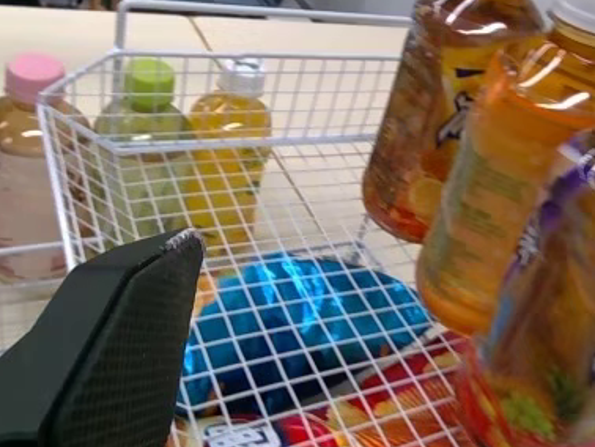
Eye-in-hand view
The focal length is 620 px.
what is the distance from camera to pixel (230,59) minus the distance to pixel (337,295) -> 6.5 centimeters
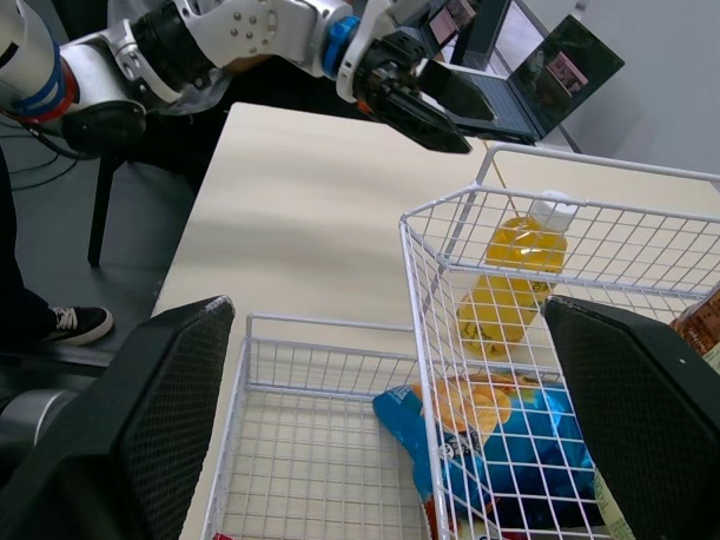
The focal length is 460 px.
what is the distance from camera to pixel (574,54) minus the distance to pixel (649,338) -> 91.4 centimeters
